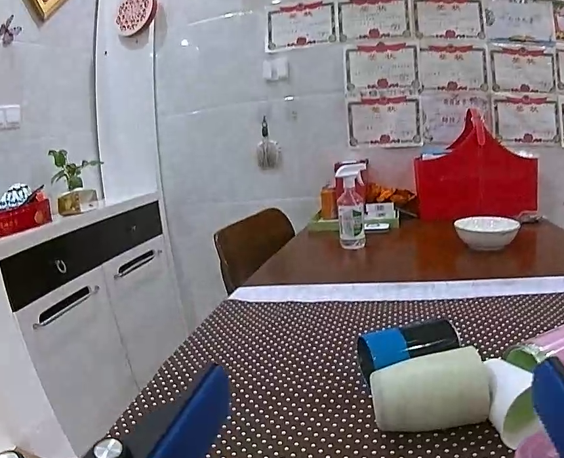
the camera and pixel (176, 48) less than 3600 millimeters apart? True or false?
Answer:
True.
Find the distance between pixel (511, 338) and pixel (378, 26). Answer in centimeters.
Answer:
127.8 centimeters.
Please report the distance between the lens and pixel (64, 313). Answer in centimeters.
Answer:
115.3 centimeters.
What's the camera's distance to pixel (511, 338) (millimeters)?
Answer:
476 millimeters.
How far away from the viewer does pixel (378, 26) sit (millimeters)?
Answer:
1361 millimeters.
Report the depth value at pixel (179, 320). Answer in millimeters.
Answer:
1813 millimeters.
